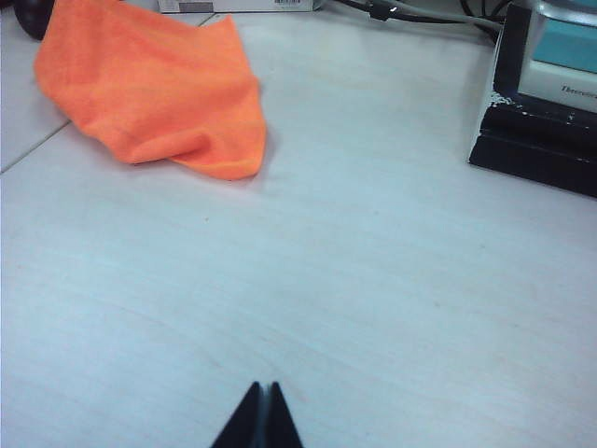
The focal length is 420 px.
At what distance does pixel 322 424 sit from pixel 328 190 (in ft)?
0.539

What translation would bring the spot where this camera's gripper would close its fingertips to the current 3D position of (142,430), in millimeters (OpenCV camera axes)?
(-67, 61, 105)

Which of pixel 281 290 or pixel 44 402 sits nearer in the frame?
pixel 44 402

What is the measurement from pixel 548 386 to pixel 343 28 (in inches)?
16.97

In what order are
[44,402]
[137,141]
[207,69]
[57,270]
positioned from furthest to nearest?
[207,69] > [137,141] > [57,270] > [44,402]

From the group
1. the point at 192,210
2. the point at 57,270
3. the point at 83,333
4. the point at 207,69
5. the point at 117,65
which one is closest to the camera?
the point at 83,333

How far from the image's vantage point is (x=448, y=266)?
273mm

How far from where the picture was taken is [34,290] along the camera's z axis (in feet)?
0.817

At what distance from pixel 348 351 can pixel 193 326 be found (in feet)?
0.286

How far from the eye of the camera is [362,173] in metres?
0.331

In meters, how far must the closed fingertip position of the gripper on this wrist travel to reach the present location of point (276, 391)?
0.124

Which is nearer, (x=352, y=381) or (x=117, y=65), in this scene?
(x=352, y=381)

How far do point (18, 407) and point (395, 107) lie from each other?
0.352 m

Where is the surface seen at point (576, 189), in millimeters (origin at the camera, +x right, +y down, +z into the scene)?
(207, -26, 324)

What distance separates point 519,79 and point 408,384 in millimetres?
256

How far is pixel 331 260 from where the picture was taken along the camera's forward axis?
10.72 inches

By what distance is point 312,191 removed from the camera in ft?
1.034

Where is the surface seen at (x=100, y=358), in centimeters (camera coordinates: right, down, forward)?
(-10.7, 7.1, 22.3)

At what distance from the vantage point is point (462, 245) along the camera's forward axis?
11.23 inches

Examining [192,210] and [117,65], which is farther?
[117,65]

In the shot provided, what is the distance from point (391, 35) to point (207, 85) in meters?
0.242

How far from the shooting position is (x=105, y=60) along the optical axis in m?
0.359

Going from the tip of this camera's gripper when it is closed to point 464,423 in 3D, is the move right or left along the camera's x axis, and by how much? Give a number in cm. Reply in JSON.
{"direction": "right", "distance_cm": 8.7}

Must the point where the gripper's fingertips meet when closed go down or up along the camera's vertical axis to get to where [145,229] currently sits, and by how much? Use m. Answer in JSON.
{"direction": "up", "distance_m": 0.033}

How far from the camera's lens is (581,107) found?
12.37 inches

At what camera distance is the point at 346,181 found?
324 mm

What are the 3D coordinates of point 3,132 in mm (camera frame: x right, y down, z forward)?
(-246, -74, 347)
